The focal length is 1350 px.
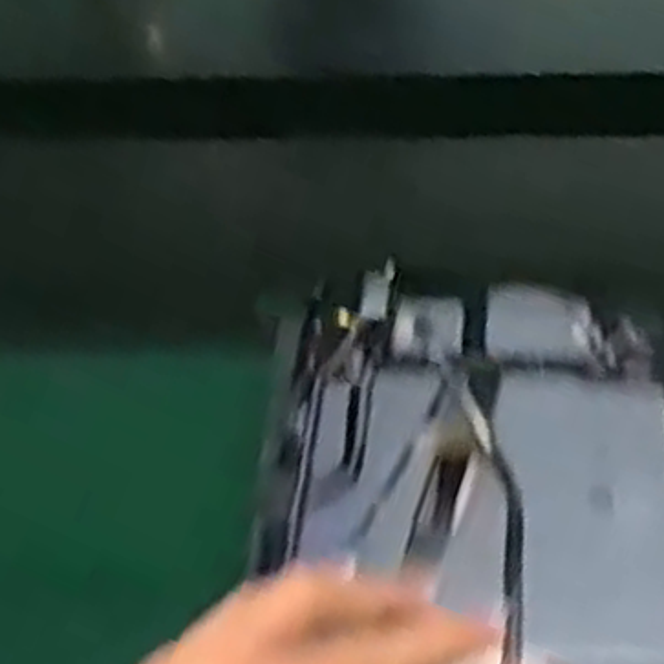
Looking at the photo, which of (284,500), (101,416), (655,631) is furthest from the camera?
(101,416)

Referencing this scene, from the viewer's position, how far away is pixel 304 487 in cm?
49.6

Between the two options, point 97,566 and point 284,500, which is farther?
point 97,566

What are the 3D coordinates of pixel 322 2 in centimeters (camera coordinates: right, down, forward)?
(-0.9, -33.5, 141.3)

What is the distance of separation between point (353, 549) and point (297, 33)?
1.014m

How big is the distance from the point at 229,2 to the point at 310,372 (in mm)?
874

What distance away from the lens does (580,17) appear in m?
1.455

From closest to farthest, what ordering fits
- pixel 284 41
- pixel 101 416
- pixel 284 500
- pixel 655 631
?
1. pixel 655 631
2. pixel 284 500
3. pixel 101 416
4. pixel 284 41

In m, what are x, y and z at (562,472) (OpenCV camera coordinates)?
(0.085, 0.052, 0.492)

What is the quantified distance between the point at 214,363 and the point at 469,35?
79.1 cm

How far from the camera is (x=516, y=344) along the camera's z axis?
0.541 m

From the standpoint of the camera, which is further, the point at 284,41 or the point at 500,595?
the point at 284,41

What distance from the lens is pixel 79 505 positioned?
0.735 meters

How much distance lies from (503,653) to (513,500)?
0.065 metres

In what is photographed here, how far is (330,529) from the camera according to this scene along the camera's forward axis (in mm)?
483

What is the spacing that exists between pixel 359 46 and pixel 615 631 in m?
1.085

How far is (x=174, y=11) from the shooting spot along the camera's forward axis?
1.291 metres

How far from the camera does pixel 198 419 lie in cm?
78.8

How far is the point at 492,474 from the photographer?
485 mm

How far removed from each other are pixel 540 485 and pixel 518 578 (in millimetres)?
42

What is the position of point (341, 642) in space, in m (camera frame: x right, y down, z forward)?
(0.003, 0.097, 0.413)

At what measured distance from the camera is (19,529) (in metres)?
0.704

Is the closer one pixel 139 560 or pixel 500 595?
pixel 500 595
